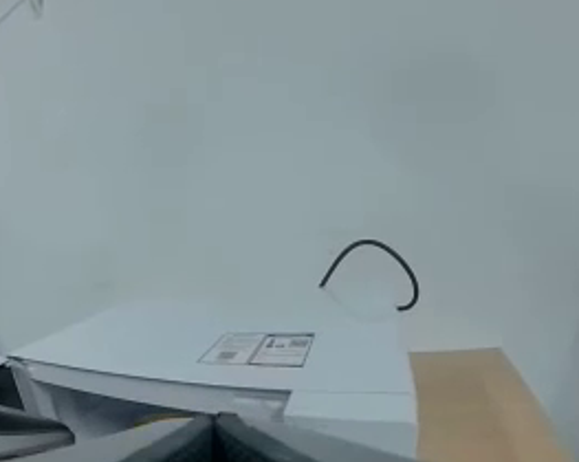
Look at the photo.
> Which object lies further away from the lens, the surface at (53, 1) or the surface at (322, 56)? Reply in plain English.
The farther one is the surface at (53, 1).
> Checking: how far is the surface at (247, 16) from my camera right now? Reply in plain English.
Roughly 0.720 m from the viewpoint.
> From the camera's point of view, which is nearer: the surface at (36, 247) or the surface at (192, 366)? Reply in plain English.
The surface at (192, 366) is in front.
> How far is the surface at (322, 56) to the surface at (1, 49)? Reply in plain English.
I get 1.194 m.
> Estimate how far from the lens the surface at (1, 49) is. Reply in plain English.
Somewhere near 0.881 m.
> Tell me the distance from the camera to the surface at (23, 265). Reply in plain English.
Its depth is about 0.964 m.
> How distant is the surface at (36, 247) from the surface at (247, 16)? Reply in plain English.
It comes to 0.988 m.
> Say how far the surface at (23, 265) is from the surface at (192, 366). Reply in plain English.
Around 1.128 m, point to point.
